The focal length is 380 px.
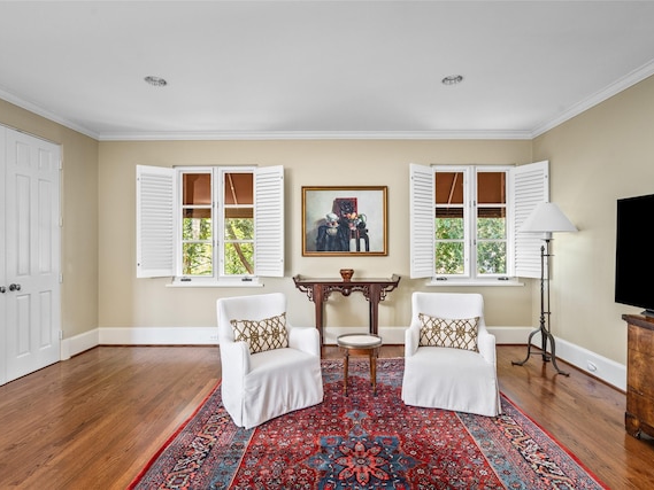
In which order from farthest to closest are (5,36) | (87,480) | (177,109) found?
(177,109) > (5,36) > (87,480)

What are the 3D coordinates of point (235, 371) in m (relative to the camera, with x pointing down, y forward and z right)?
(0.90, 2.72, -0.65)

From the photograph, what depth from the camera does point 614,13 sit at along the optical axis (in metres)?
2.24

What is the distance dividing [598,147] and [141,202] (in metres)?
4.92

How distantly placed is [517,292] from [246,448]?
3722 millimetres

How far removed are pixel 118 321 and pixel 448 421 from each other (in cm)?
409

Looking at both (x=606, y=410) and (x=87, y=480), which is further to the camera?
(x=606, y=410)

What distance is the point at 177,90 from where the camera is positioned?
346 centimetres

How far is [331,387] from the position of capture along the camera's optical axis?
10.8 feet

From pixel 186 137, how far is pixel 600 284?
4777 millimetres

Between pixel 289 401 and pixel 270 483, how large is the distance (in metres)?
0.80

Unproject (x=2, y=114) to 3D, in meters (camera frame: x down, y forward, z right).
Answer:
(-1.20, 3.55, -2.96)

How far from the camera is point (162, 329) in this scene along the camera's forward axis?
4761 millimetres

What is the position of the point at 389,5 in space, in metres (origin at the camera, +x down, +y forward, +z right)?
(-1.41, 2.20, 0.37)

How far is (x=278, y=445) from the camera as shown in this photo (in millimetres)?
2368

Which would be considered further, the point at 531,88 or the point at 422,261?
the point at 422,261

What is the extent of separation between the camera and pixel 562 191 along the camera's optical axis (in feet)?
13.2

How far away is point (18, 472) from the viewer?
7.14ft

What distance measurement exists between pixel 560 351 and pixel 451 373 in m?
2.02

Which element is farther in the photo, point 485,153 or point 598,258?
point 485,153

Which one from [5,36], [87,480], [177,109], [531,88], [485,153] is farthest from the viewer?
[485,153]

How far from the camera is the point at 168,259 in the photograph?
15.4ft

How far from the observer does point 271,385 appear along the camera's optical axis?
2708mm
